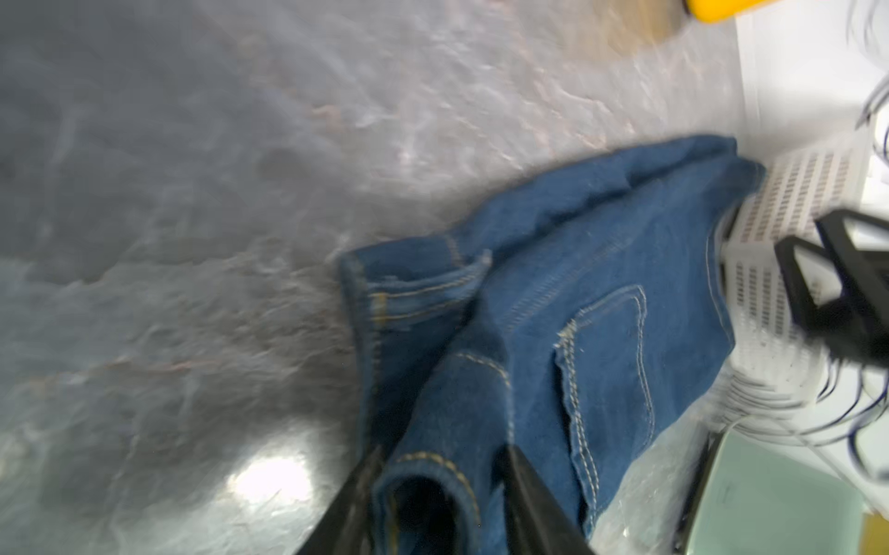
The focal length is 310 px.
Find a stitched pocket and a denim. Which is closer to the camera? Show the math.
Stitched pocket: pixel (600, 349), depth ≈ 19.7 cm
Denim: pixel (541, 326), depth ≈ 15.5 cm
Depths: 15.5 < 19.7
Closer: denim
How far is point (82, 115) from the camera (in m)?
0.067
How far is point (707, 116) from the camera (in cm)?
29.7
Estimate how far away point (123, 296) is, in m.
0.075
